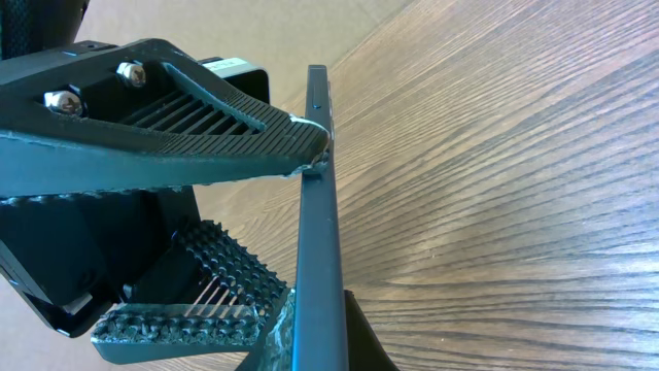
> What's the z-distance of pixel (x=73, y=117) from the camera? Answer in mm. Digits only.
74
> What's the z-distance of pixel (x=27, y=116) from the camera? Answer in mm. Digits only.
72
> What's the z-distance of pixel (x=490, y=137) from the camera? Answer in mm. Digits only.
249
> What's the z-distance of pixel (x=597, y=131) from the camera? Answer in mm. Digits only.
193
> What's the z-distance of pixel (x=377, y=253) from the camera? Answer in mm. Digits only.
284
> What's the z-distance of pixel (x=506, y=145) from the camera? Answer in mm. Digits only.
235
